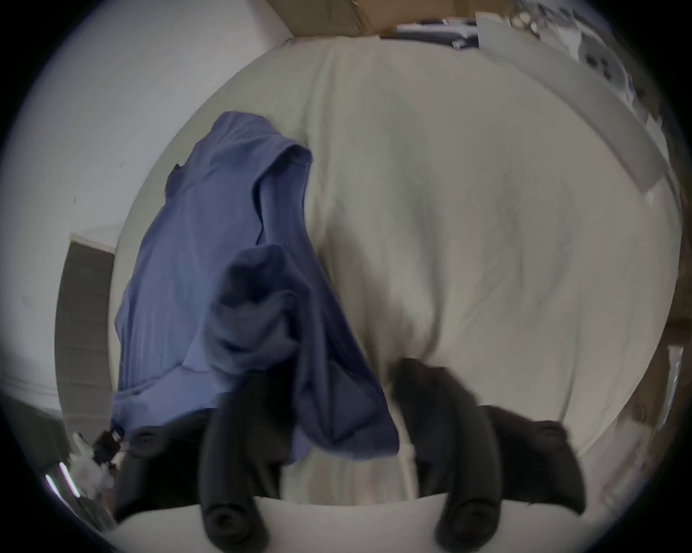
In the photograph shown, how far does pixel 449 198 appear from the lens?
4.06 inches

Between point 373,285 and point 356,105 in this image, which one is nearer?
point 373,285

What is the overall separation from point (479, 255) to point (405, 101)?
14.2 centimetres

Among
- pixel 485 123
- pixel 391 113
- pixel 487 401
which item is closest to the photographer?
pixel 487 401

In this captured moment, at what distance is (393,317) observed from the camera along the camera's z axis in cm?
10.3

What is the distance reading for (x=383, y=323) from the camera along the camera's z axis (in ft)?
0.342

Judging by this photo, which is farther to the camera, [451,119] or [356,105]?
[356,105]

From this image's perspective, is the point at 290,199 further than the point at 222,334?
Yes

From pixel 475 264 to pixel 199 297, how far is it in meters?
0.207

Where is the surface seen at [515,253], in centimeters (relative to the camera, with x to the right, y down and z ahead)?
(9.2, -1.3, 8.6)

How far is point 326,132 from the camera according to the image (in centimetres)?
14.2

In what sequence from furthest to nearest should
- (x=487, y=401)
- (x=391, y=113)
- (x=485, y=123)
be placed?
1. (x=391, y=113)
2. (x=485, y=123)
3. (x=487, y=401)

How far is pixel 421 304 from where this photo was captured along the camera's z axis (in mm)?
99

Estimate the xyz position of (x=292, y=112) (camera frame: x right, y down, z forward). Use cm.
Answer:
(-5.7, -17.5, 16.8)

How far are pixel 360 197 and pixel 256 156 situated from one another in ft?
0.361

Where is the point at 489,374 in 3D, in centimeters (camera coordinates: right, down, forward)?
(7.3, 5.0, 7.9)

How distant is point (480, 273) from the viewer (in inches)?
3.58

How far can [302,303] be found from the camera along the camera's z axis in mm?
102

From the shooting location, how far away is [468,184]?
0.329 ft

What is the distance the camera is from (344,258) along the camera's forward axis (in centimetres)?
11.8

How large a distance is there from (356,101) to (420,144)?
0.282 feet

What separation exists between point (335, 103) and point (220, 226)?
0.158 meters

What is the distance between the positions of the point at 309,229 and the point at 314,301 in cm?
5.1
